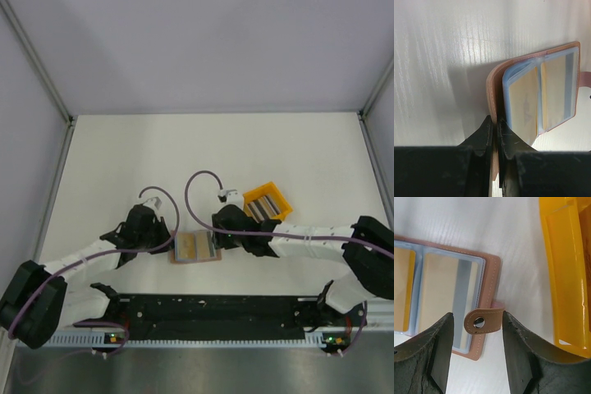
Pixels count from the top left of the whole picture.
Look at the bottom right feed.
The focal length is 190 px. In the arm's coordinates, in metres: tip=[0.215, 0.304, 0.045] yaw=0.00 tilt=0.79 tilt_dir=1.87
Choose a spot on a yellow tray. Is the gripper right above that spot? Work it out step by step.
Yellow tray: pixel (555, 202)
Spot straight below the gripper: (478, 316)
Error right in the picture ≈ 0.053 m
Error up in the picture ≈ 0.078 m
Picture right, in the arm's axes = (cos(yaw), sin(yaw)) = (cos(0.00), sin(0.00)) = (1.000, 0.000)
Picture up, in the arm's axes = (-sin(yaw), cos(yaw)) = (0.000, 1.000)
Move = error right × picture right + error up × picture up = 0.053 × (1.000, 0.000) + 0.078 × (0.000, 1.000) = (0.053, 0.078) m
New position = tip + move = (0.215, 0.304) + (0.053, 0.078) = (0.268, 0.382) m
Distance to move = √(0.053² + 0.078²) = 0.094 m
Lined up (within 0.02 m)? 0.094 ≥ 0.02, so no
